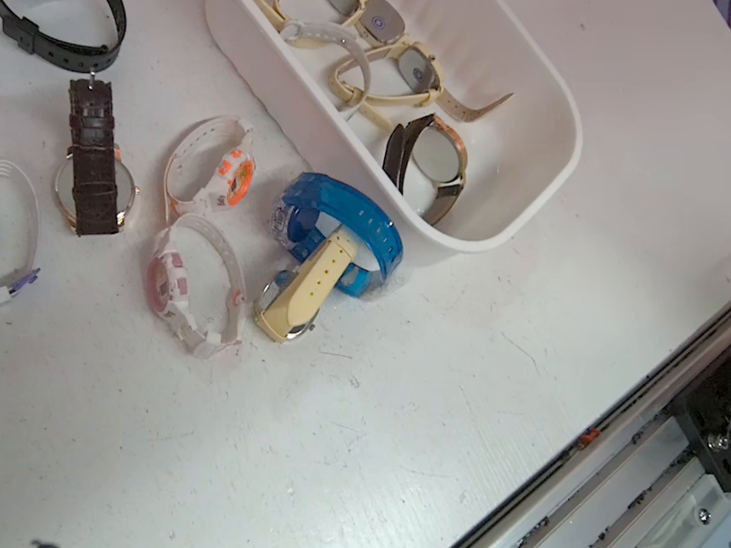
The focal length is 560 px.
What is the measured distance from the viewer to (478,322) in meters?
0.373

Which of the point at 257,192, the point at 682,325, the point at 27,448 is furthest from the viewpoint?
the point at 682,325

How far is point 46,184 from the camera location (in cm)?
28.1

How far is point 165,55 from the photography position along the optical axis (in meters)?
0.334

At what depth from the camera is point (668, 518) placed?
0.386 metres

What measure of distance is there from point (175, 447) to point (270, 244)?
0.119m

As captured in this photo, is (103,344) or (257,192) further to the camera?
(257,192)

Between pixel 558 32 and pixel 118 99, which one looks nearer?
pixel 118 99

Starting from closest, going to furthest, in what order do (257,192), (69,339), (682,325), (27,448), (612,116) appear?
(27,448) → (69,339) → (257,192) → (682,325) → (612,116)

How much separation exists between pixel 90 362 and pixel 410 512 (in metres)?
0.188

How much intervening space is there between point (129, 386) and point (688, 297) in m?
0.423

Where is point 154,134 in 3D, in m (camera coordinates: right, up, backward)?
(-0.123, 0.075, -0.316)

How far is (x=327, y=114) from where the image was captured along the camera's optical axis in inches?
11.71

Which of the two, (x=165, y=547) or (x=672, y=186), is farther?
(x=672, y=186)

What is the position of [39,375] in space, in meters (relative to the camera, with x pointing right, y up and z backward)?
(-0.156, -0.046, -0.253)

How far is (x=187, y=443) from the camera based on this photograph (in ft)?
0.898

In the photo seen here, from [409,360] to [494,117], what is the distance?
0.618ft

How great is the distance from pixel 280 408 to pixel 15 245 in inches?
6.17

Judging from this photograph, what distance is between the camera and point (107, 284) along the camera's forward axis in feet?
0.917

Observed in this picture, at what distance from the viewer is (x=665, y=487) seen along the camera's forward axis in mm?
397

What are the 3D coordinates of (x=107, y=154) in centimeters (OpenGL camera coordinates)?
(-12.0, 5.1, -24.9)

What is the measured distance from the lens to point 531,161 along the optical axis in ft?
1.351

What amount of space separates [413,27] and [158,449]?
1.075 ft
